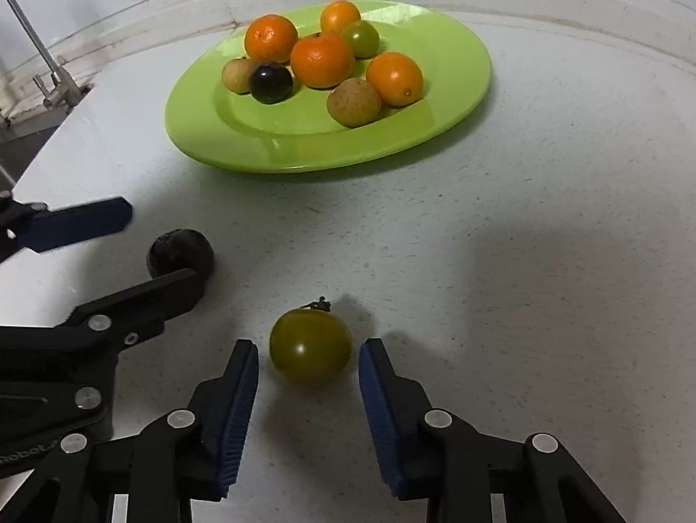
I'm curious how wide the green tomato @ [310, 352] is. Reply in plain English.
About 2.7 centimetres, judging by the image.

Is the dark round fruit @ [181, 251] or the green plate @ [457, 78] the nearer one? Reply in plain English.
The dark round fruit, by the look of it.

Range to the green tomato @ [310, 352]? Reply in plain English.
I'd say 11.1 centimetres.

